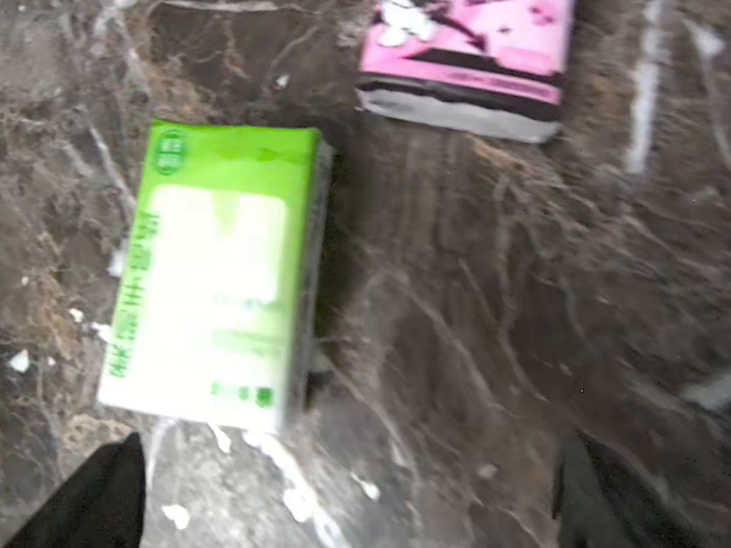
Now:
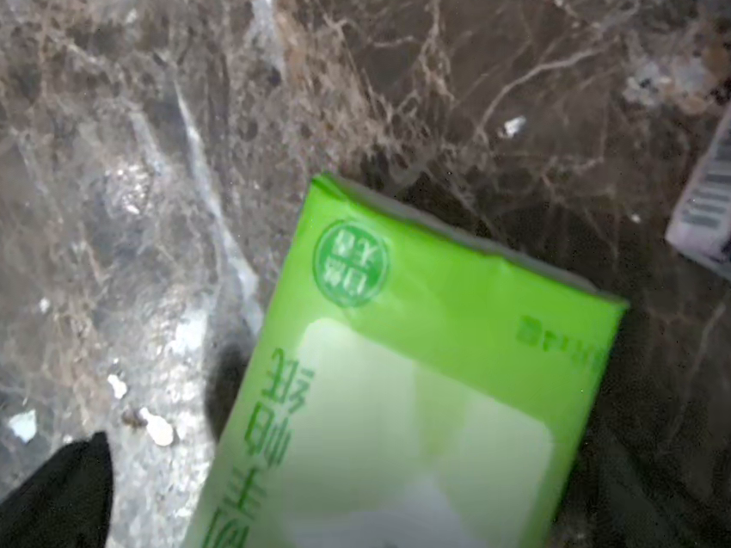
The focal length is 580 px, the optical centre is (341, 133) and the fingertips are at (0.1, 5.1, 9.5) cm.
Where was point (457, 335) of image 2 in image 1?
[228, 168]
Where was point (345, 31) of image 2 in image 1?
[181, 60]
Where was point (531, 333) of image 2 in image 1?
[266, 155]
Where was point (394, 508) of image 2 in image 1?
[213, 270]
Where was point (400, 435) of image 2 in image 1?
[209, 229]
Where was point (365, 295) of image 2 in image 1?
[179, 165]
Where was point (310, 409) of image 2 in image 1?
[161, 235]
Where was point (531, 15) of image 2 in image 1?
[280, 18]
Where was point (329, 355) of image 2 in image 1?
[166, 202]
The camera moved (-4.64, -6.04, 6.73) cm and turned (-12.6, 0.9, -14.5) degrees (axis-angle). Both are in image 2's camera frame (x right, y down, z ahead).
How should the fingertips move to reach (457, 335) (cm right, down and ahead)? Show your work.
Same point in image 1: (228, 168)
Lens distortion: small
With the camera's turn undone = (228, 168) rotated by (12.6, -0.9, 14.5) degrees = (228, 9)
Shift in y = 9 - 335 = -326 px
Pixels from centre = 9 - 133 = -124 px
Depth = (focal length × move down - pixels from centre × move ahead) / shift = (580 × (-6.04) - (-124) × 6.73) / (-326) = (-3503.2 - (-834.52)) / (-326) = -2668.68 / (-326) = 8.2 cm
Right of the camera ≈ 1.6 cm
Down from the camera ≈ 2.6 cm
Offset = (right, down, depth) - fingertips = (1.6, 2.6, 8.2) - (0.1, 5.1, 9.5) = (1.5, -2.5, -1.3) cm
Between the fingers? no
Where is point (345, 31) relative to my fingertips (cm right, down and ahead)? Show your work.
Same point in image 1: (181, 60)
Lens distortion: small
With the camera's turn undone = (181, 60) rotated by (12.6, -0.9, 14.5) degrees = (203, -117)
Shift in y = -117 - 31 = -148 px
Pixels from centre = -117 - 133 = -250 px
Depth = (focal length × move down - pixels from centre × move ahead) / shift = (580 × (-6.04) - (-250) × 6.73) / (-148) = (-3503.2 - (-1682.5)) / (-148) = -1820.7 / (-148) = 12.3 cm
Right of the camera ≈ 0.1 cm
Down from the camera ≈ -2.0 cm
Offset = (right, down, depth) - fingertips = (0.1, -2.0, 12.3) - (0.1, 5.1, 9.5) = (0.0, -7.1, 2.8) cm
Between the fingers? no
